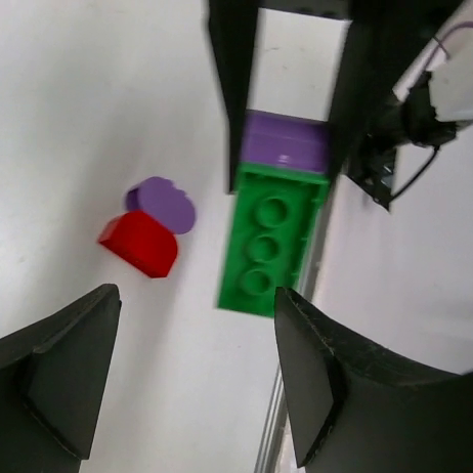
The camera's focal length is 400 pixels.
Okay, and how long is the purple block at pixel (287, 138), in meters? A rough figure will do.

Roughly 0.03 m at its longest.

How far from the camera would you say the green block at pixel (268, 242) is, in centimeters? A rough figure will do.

I'd estimate 16 cm.

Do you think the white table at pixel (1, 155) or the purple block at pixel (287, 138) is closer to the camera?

Going with the purple block.

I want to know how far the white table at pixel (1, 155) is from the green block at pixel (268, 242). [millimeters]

roughly 257 mm

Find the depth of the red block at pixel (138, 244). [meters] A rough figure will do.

I'd say 0.35 m.

